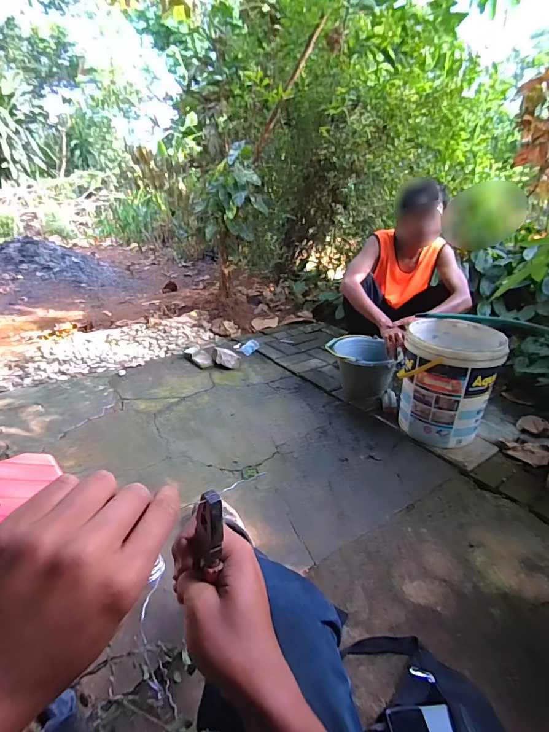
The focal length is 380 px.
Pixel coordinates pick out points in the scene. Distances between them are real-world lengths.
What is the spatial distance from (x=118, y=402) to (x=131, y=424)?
19.1 cm

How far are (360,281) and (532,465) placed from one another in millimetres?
941

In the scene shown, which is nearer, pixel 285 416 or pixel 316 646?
pixel 316 646

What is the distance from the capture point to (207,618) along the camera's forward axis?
270 mm

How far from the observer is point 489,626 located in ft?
2.519

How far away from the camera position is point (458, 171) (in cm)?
229.6

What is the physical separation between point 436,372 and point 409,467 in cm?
31.9

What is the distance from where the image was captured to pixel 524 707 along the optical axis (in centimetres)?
64.7

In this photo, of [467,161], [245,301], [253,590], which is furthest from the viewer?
[245,301]

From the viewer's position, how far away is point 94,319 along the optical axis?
8.441 feet

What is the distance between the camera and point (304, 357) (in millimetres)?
2035

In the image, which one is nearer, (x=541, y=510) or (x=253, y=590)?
(x=253, y=590)

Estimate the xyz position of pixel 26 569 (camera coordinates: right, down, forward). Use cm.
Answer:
(-12.0, 9.8, 18.2)

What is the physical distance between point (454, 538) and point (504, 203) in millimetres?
1773

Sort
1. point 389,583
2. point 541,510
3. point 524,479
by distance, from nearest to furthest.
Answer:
point 389,583 → point 541,510 → point 524,479

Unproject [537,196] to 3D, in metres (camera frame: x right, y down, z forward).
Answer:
(1.296, -0.837, 1.862)

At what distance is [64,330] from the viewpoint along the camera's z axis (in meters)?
2.297

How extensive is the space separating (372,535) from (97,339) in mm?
1813

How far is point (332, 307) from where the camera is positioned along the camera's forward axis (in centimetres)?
255.1

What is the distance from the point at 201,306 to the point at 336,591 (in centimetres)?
234.9

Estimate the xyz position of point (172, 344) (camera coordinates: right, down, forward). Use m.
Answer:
(-0.578, -0.124, 2.148)

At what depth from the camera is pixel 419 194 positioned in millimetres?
1511

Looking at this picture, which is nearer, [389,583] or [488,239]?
[389,583]
